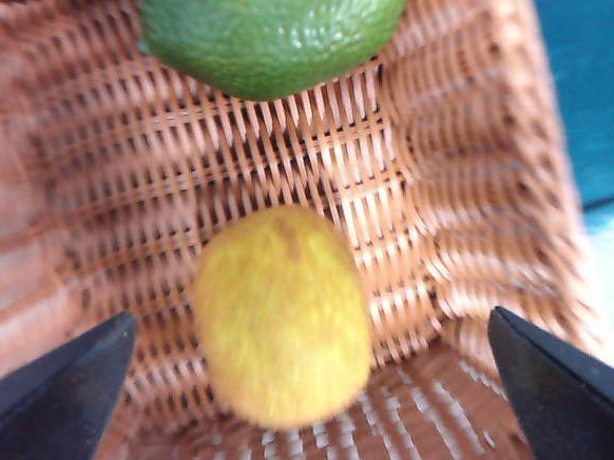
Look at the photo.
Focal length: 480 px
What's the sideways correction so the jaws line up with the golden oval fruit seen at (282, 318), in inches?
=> left 0.4 in
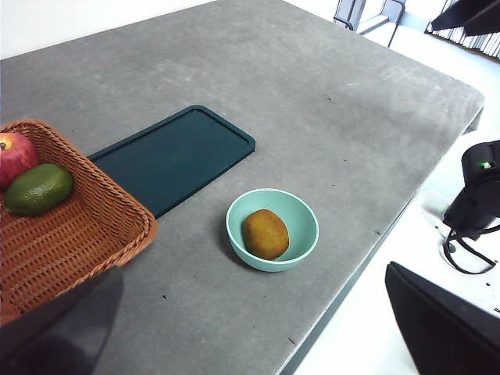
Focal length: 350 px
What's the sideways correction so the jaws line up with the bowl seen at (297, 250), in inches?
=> right 2.1 in
